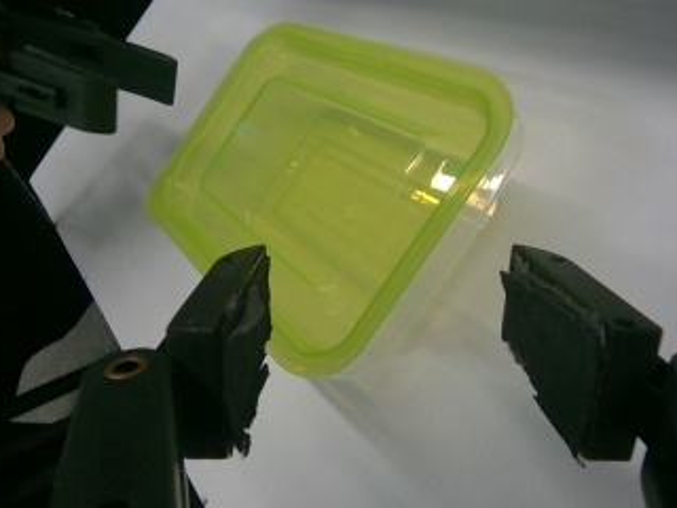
Looking through the camera, the spot at (293, 96) is about 223 millimetres away.
The camera is separated from the spot at (479, 47) by 208 millimetres.
The distance between the lens and the spot at (214, 174) is 236 millimetres.
